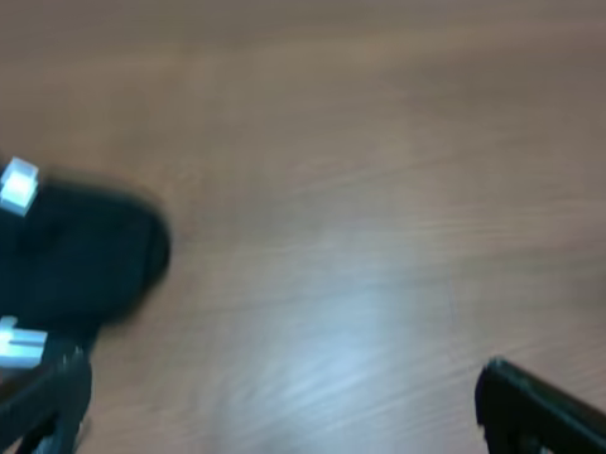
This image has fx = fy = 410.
Which object lies further away from the lens, the spot at (400, 122) or the spot at (80, 399)?
1: the spot at (400, 122) 2: the spot at (80, 399)
=> 1
does the camera sit more than 90 cm from the spot at (314, 168)
1: Yes 2: No
=> 2
Work out how far the spot at (219, 19) is from the camera's viewpoint.
1: 523.0 cm 2: 131.1 cm 3: 65.6 cm 4: 261.8 cm
=> 3
Tell me the distance from the viewpoint to the spot at (278, 71).
1: 130.7 cm 2: 65.2 cm 3: 32.6 cm 4: 16.2 cm
=> 2
Does the spot at (413, 107) fall at a range of less than 40 cm from the camera?
1: Yes 2: No
=> 2
